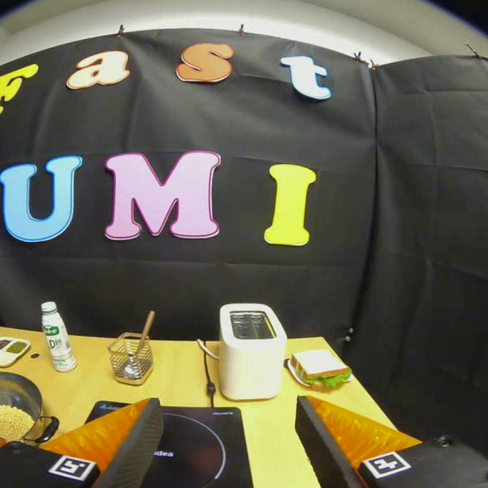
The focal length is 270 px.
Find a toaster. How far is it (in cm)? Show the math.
Position in the image: (252, 351)
Endpoints: (219, 352), (285, 352)
Size in the image = 285 - 219 = 66 px
Physical size ≈ 13.0 cm
Distance = focal length × physical size / size in the image = 270 × 13.0 / 66 = 53.2 cm
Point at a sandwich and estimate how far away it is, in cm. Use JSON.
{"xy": [320, 366], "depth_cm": 58.6}
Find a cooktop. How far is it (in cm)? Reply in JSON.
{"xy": [193, 478], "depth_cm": 30.3}
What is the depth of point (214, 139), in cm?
81.9
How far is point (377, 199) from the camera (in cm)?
96.5
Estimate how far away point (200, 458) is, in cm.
34.4
